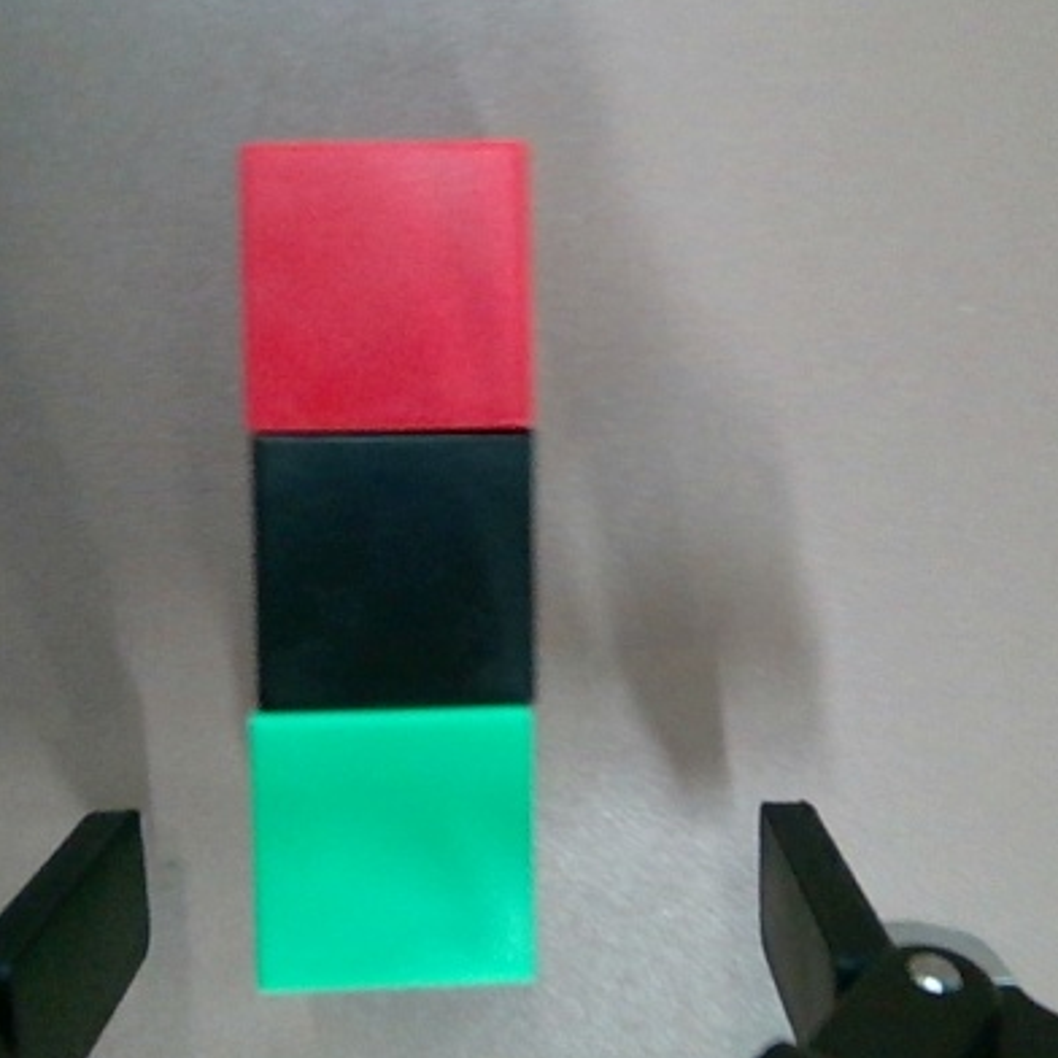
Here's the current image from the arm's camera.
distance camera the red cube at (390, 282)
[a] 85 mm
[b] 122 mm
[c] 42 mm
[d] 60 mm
[b]
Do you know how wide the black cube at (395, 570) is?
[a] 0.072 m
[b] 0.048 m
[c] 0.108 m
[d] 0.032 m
[d]
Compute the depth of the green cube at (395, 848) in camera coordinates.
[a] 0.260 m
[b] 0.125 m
[b]
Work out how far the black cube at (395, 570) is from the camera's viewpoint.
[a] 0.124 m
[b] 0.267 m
[a]
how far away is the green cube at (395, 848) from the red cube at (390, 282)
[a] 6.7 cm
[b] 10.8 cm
[a]
